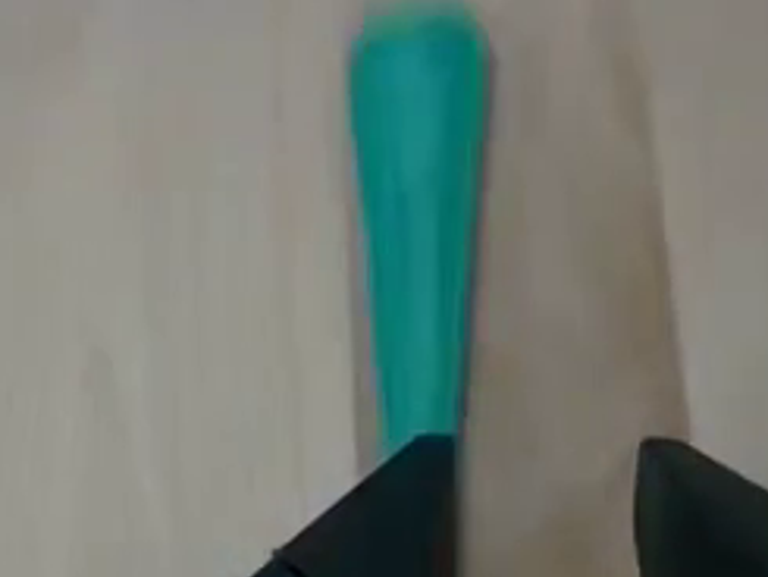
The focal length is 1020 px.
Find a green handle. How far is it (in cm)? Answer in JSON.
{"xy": [421, 381], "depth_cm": 14.4}
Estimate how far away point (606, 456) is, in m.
0.138
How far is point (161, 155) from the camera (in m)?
0.171
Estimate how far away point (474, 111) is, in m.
0.155
